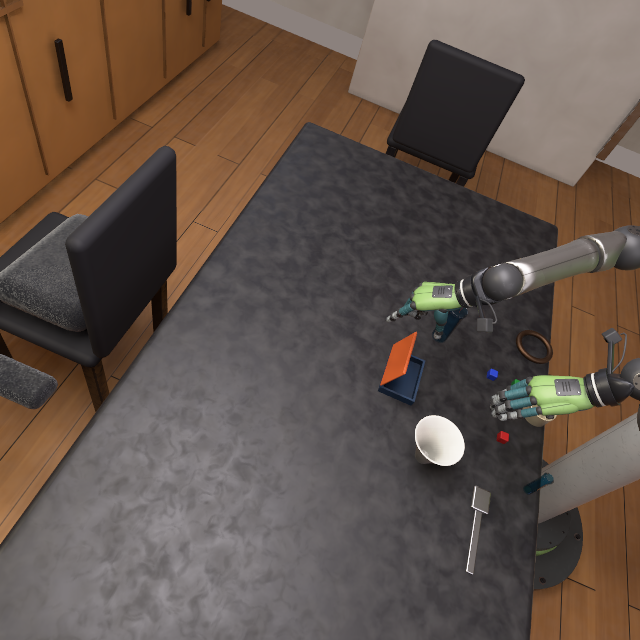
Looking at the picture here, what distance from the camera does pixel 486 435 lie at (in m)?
1.240

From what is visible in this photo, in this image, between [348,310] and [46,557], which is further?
[348,310]

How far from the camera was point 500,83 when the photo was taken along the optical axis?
6.719ft

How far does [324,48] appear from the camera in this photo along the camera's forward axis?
3.713 m

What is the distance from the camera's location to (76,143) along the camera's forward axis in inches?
94.82

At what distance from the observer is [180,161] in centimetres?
265.9

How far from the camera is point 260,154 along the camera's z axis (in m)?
2.842

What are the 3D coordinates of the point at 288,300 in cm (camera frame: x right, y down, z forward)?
(-8.4, -5.2, 134.3)

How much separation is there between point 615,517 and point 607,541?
0.389 feet

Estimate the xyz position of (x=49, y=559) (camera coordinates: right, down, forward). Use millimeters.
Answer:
(-478, 423, 890)

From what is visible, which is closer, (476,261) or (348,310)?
(348,310)

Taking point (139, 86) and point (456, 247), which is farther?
point (139, 86)

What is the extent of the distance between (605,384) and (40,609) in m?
1.020

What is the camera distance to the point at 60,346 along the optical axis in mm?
1437

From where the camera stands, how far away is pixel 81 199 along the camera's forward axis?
235.6cm

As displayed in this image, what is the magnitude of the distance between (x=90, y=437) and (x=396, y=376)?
670 mm

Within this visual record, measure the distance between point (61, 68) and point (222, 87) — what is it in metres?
1.236

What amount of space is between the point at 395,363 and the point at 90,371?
0.916 meters

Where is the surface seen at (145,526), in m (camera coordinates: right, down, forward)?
(-0.330, 0.391, 0.955)

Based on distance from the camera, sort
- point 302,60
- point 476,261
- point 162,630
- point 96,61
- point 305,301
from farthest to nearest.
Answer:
point 302,60
point 96,61
point 476,261
point 305,301
point 162,630

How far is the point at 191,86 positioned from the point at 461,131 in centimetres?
173.4

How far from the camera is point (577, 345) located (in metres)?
2.536

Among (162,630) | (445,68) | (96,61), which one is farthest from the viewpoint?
(96,61)
